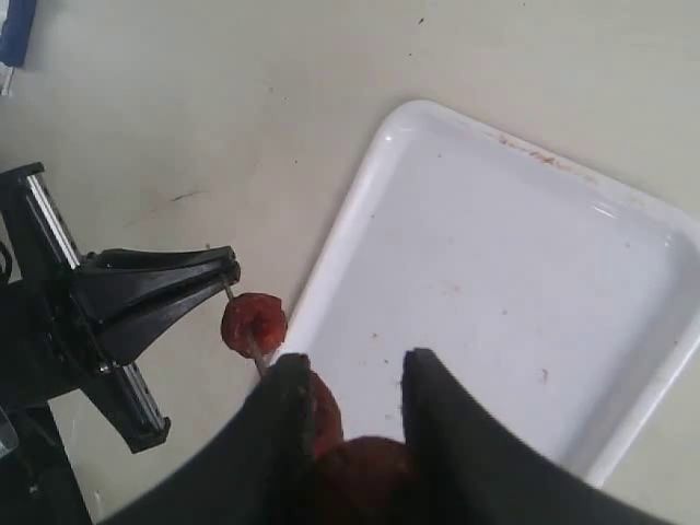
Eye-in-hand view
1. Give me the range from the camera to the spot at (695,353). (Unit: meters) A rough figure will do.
0.20 m
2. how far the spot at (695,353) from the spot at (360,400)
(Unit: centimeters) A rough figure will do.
17 cm
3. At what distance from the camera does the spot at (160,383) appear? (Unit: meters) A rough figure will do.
0.49 m
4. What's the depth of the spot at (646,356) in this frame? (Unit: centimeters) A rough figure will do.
21 cm
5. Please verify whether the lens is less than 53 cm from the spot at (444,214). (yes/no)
Yes
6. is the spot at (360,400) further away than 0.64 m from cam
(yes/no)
No
